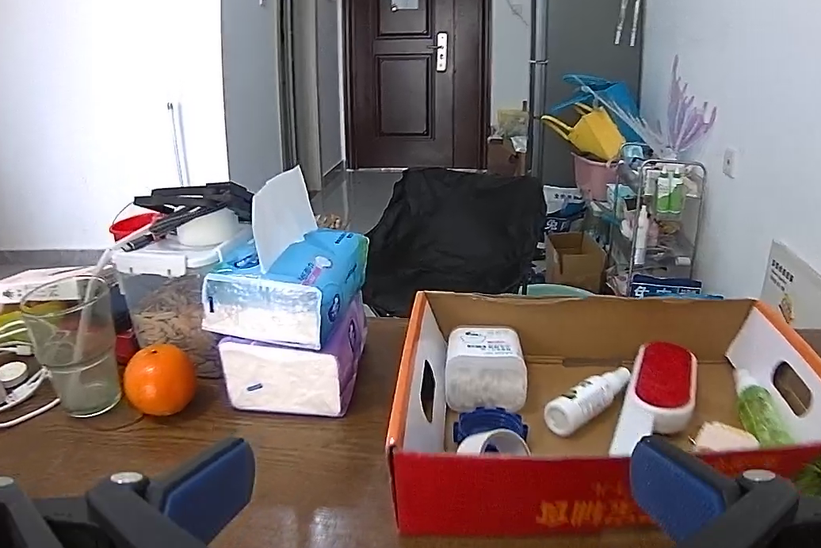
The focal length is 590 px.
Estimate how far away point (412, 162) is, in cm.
479.1
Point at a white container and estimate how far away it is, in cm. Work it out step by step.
Location: (484, 369)
Edge pixels: (444, 369), (526, 369)
Apparent size = 526 - 444 = 82 px
Actual size ≈ 6.6 cm
Distance from the camera = focal length × actual size / apparent size = 590 × 6.6 / 82 = 47.5 cm
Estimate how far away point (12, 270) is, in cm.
272.7
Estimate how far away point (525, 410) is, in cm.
48.7
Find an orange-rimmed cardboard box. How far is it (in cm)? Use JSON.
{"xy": [567, 488], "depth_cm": 33.1}
